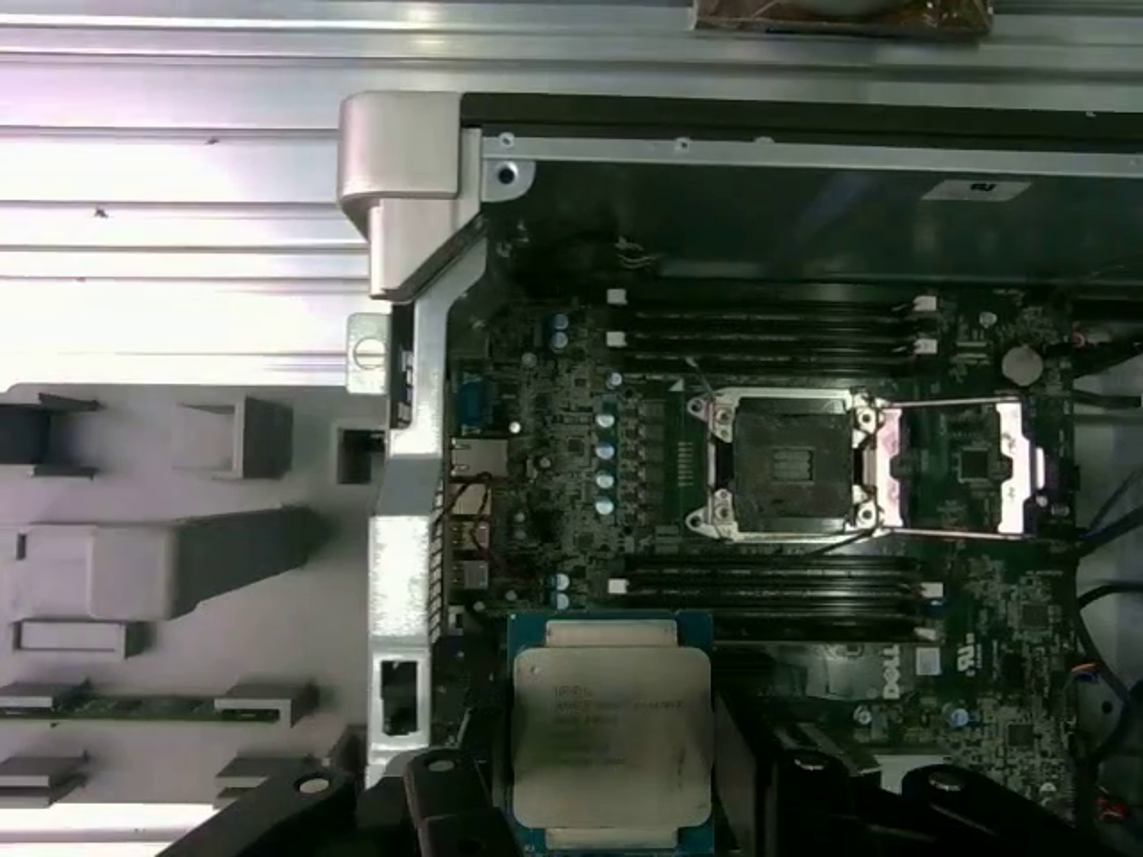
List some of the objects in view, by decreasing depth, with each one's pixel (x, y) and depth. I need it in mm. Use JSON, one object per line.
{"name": "black ram slot", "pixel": [677, 297], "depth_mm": 349}
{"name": "black ram slot", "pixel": [854, 315], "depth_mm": 348}
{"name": "black ram slot", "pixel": [758, 347], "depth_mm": 347}
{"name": "black ram slot", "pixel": [647, 359], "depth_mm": 347}
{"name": "green computer motherboard", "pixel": [624, 440], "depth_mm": 346}
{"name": "black ram slot", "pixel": [636, 329], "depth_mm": 345}
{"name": "black ram slot", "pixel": [765, 588], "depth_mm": 342}
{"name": "black ram slot", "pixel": [708, 574], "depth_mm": 342}
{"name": "black ram slot", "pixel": [790, 604], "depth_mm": 342}
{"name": "black ram slot", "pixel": [770, 616], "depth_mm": 342}
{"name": "black ram slot", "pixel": [758, 625], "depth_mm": 342}
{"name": "black ram slot", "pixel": [633, 565], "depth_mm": 340}
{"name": "black ram slot", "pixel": [638, 584], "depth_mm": 339}

